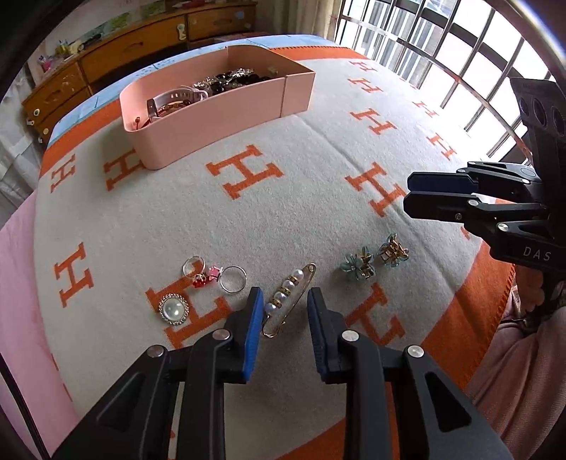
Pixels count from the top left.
[request] pixel column 425, row 105 further from lens than pixel column 111, row 269
Reply YES or NO.
[reply] YES
[request] What is the distance between the camera and pixel column 398, row 291? Measure in centimetres.
[reply] 13.8
[request] Range to pixel column 344, row 272? Measure in centimetres.
[reply] 14.0
